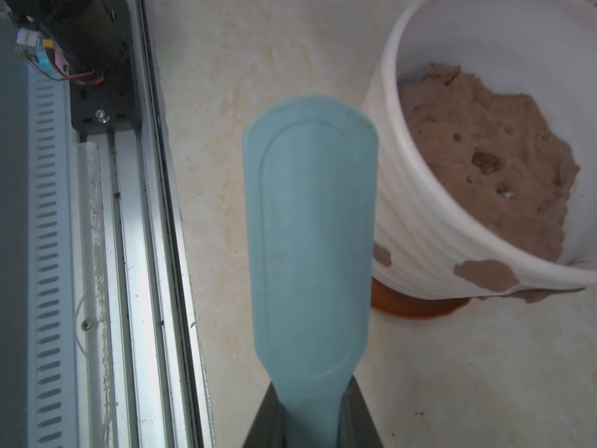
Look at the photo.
| the surface at (x=11, y=139) depth value | 11.9 inches. |
| depth reading for the teal-backed brush at (x=309, y=232) | 2.4 inches. |
| camera range to the surface at (x=147, y=411) | 9.1 inches. |
| deeper object, the surface at (x=480, y=351) vs the surface at (x=353, y=395) | The surface at (x=480, y=351). |
| larger camera distance the surface at (x=207, y=14) or the surface at (x=10, y=267) | The surface at (x=207, y=14). |
| the surface at (x=126, y=348) camera range | 9.7 inches. |
